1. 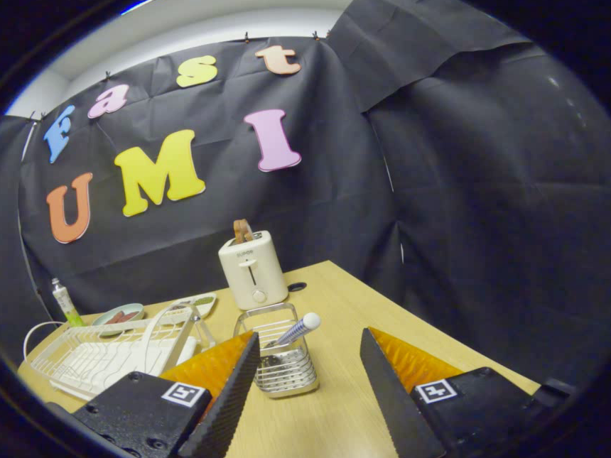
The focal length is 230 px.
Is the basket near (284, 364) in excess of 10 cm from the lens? Yes.
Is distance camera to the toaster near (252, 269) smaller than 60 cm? Yes.
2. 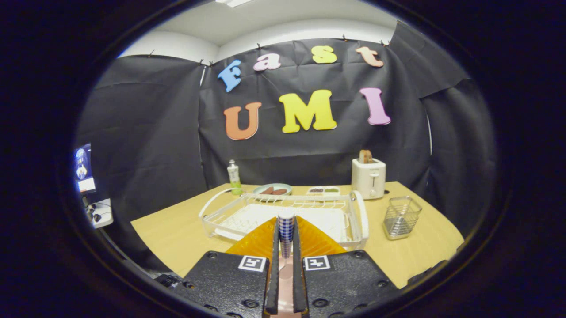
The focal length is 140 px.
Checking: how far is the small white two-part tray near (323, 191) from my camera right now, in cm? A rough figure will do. 67 cm.
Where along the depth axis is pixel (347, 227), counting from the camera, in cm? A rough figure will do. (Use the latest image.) 33 cm.
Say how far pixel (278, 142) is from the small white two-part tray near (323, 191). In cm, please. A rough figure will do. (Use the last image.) 46 cm.
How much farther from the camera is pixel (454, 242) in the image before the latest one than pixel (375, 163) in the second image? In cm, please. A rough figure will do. 11 cm.
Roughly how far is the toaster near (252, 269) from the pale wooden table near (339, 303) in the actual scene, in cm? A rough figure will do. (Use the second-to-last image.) 19 cm.
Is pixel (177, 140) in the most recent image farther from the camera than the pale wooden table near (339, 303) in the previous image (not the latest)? Yes.
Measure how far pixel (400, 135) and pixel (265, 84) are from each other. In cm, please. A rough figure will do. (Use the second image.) 103 cm.
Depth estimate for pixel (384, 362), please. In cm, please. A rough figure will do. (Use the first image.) 9 cm.
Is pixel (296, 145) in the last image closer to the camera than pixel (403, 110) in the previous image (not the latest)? No.
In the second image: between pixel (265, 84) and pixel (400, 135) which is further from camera Pixel (265, 84).
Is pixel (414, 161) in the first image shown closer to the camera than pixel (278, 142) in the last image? Yes.
